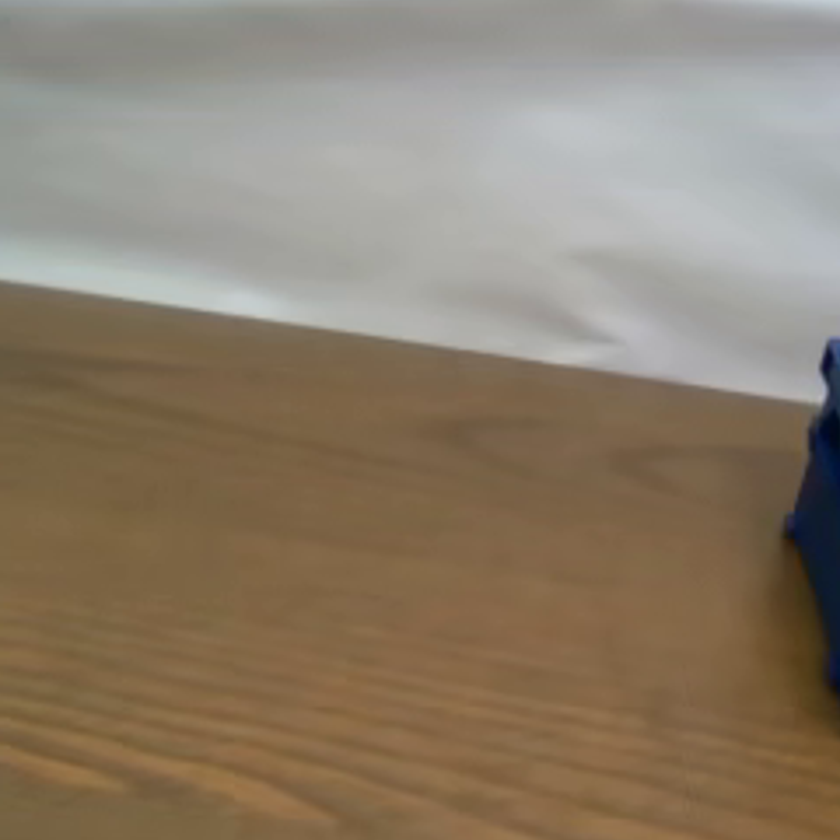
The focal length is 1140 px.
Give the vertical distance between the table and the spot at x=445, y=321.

0.019 meters

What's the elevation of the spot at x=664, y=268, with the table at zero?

0.064 meters

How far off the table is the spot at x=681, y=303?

0.048 meters

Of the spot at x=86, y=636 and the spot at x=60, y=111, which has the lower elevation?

the spot at x=86, y=636

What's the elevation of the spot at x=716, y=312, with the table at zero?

0.046 meters

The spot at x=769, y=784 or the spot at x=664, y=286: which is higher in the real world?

the spot at x=664, y=286

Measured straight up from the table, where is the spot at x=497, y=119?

0.123 meters

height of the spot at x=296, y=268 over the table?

0.035 meters

